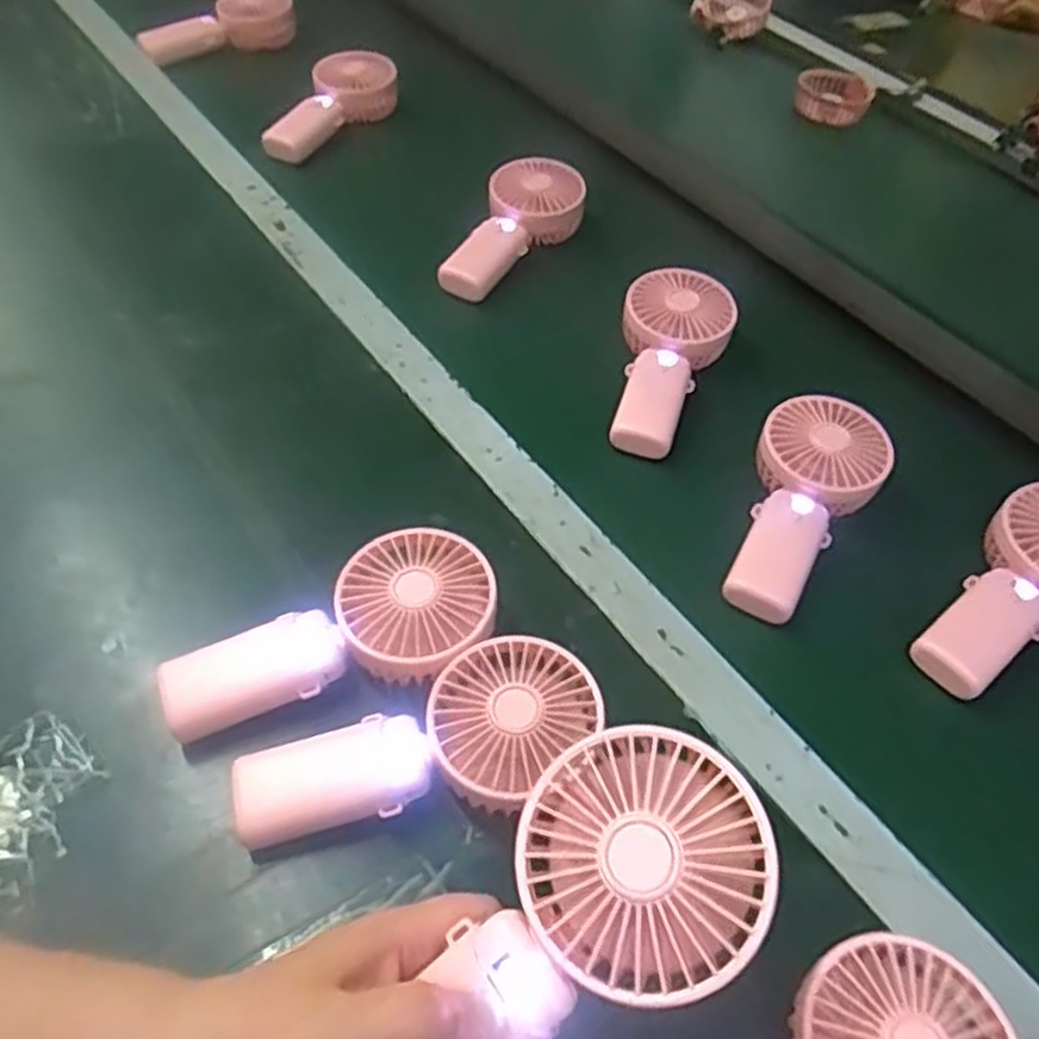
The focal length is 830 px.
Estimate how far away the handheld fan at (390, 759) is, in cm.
41.7
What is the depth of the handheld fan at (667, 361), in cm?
64.8
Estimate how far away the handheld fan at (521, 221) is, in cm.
73.6
